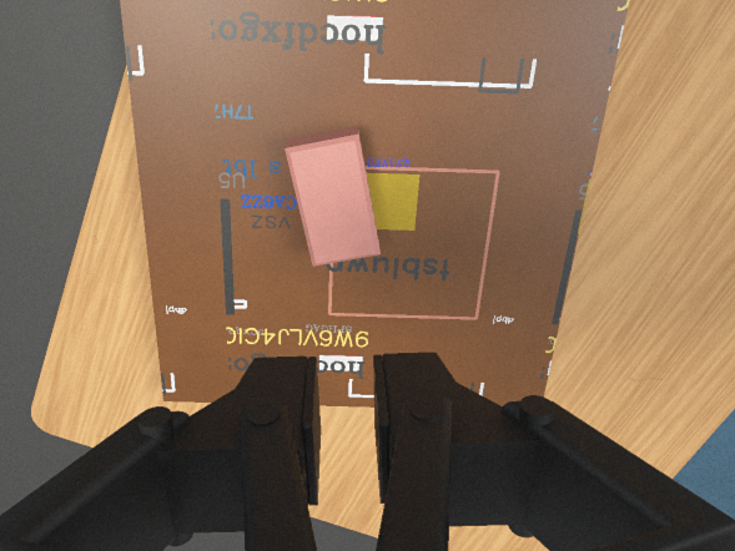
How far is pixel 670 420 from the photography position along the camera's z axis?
0.293 meters

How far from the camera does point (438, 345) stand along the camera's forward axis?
10.14 inches

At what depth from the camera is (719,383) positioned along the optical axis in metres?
0.284

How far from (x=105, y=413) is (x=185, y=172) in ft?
0.417

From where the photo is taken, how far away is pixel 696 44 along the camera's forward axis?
21.9cm

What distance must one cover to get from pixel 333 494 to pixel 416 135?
181mm

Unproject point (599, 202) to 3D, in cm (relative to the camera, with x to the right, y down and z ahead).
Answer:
(8.8, -2.8, 24.4)

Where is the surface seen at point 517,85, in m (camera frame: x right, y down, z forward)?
(0.050, -0.064, 0.212)

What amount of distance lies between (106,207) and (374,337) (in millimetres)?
117

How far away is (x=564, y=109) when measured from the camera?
0.217 metres

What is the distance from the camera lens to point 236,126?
214 mm

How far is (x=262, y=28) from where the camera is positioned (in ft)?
0.658

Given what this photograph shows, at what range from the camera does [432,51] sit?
20.6 centimetres

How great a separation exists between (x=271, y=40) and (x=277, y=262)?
8.0 centimetres
